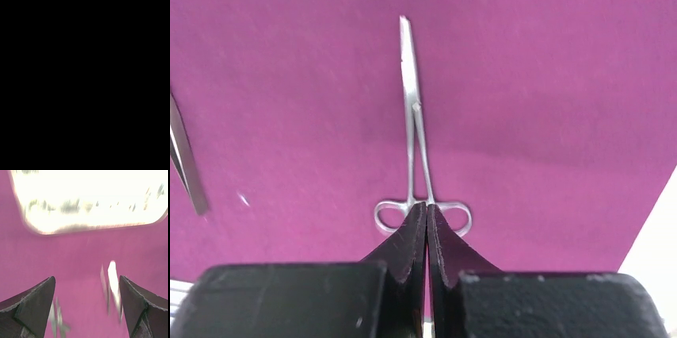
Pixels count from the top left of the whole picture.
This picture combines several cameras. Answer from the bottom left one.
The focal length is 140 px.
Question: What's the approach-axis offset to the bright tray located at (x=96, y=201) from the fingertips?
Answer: 0.13 m

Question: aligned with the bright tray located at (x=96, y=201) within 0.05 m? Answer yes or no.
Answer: yes

